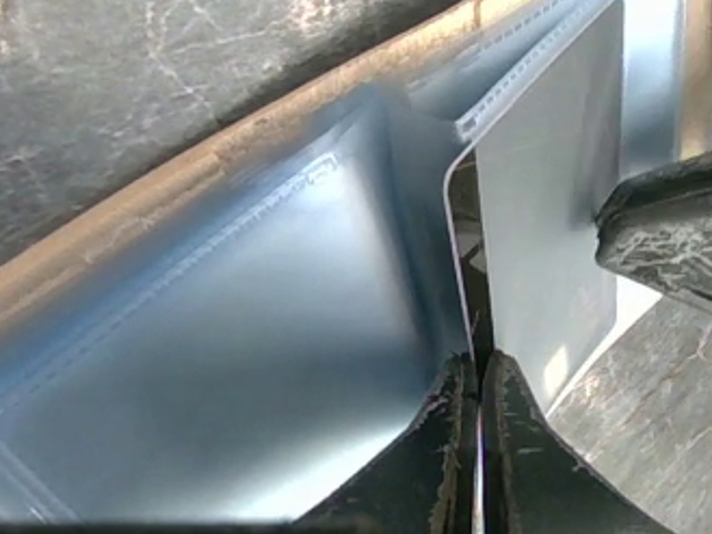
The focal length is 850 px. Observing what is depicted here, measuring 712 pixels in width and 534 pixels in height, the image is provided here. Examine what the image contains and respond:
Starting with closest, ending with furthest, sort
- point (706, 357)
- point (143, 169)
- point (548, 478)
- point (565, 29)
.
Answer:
point (548, 478) → point (143, 169) → point (565, 29) → point (706, 357)

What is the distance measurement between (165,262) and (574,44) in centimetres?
7.2

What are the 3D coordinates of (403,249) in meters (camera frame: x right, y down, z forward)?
(0.008, -0.003, 0.131)

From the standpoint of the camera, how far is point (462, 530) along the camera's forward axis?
7.6 centimetres

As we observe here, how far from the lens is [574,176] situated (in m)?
0.148

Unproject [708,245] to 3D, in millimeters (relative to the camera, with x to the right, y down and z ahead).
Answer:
(62, -4, 143)

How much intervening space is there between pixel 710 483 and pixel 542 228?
0.670 feet

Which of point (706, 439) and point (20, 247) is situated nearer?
point (20, 247)

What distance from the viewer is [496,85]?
0.403 ft

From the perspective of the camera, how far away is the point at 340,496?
0.293 ft

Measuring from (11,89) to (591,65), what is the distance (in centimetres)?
8.8

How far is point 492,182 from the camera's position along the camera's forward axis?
0.426ft

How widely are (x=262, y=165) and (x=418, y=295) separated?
0.116ft

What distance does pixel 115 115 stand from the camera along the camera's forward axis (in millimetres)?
104

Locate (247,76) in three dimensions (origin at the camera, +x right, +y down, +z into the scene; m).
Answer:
(-0.014, -0.025, 0.113)

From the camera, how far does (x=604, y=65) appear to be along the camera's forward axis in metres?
0.142

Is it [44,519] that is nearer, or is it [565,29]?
[44,519]

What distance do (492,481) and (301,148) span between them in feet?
0.172

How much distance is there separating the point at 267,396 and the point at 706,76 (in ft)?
0.367

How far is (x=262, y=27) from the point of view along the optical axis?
0.365 feet

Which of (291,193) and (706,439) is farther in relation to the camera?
(706,439)

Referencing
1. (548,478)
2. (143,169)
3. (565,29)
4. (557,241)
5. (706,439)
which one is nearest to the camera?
(548,478)

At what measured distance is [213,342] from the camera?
11.6 cm
